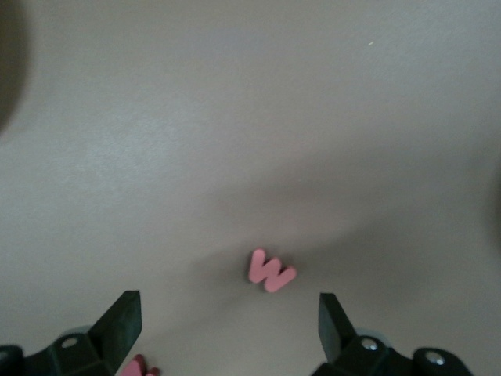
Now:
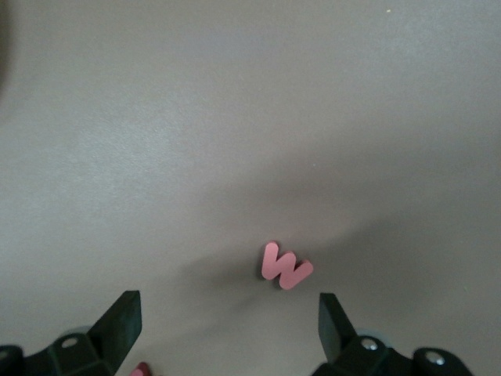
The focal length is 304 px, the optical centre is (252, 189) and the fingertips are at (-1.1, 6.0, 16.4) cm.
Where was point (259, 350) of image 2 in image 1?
[246, 346]
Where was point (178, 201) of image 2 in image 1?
[176, 209]
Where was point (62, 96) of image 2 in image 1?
[73, 111]
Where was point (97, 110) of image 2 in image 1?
[104, 124]
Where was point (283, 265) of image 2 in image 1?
[268, 270]
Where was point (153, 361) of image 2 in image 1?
[148, 354]
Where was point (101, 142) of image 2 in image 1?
[107, 154]
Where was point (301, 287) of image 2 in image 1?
[285, 290]
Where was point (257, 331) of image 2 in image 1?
[244, 329]
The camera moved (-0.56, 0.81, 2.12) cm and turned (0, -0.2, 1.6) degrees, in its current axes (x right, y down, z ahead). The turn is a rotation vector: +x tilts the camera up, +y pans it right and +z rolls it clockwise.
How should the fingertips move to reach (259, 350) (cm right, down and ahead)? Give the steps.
In image 1: (246, 346)
Lens distortion: small
Without the rotation = (246, 346) rotated by (0, 0.2, -1.6) degrees = (251, 346)
Shift in x = 251 - 259 = -8 px, too small to triangulate
Depth ~ 21.9 cm
Right of the camera = (x - centre x) * depth / focal length = (259 - 252) * 21.9 / 304 = 0.5 cm
Down from the camera = (y - centre y) * depth / focal length = (350 - 189) * 21.9 / 304 = 11.6 cm
Offset = (right, down, depth) - fingertips = (0.5, 11.6, 21.9) - (-1.1, 6.0, 16.4) = (1.6, 5.6, 5.5) cm
Would closing now pinch that exact spot? no
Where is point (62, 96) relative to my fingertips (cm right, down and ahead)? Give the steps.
In image 1: (73, 111)
Lens distortion: small
Without the rotation = (73, 111) rotated by (0, 0.2, -1.6) degrees = (72, 116)
Shift in y = 116 - 96 = 20 px
Pixels from centre = 116 - 189 = -73 px
Depth = (focal length * move down - pixels from centre * move ahead) / shift = (304 * 0.81 - (-73) * 2.12) / 20 = (246.24 - (-154.76)) / 20 = 401 / 20 = 20.1 cm
Right of the camera = (x - centre x) * depth / focal length = (62 - 252) * 20.1 / 304 = -12.6 cm
Down from the camera = (y - centre y) * depth / focal length = (96 - 189) * 20.1 / 304 = -6.1 cm
Offset = (right, down, depth) - fingertips = (-12.6, -6.1, 20.1) - (-1.1, 6.0, 16.4) = (-11.5, -12.1, 3.7) cm
Would closing now pinch that exact spot? no
